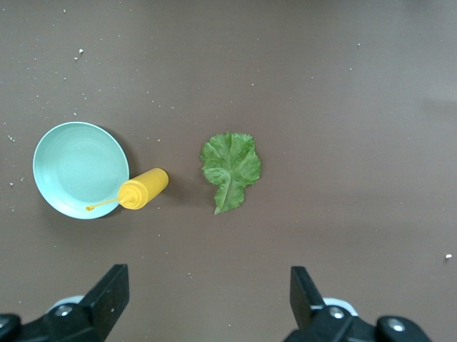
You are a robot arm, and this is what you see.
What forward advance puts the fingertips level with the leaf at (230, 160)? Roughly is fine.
Approx. 39 cm.
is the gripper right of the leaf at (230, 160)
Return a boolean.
False
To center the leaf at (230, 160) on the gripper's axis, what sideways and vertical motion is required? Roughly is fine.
Right by 2 cm, up by 4 cm.
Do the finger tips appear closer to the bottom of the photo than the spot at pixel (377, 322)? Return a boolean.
False.
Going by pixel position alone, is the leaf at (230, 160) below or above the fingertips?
Above.
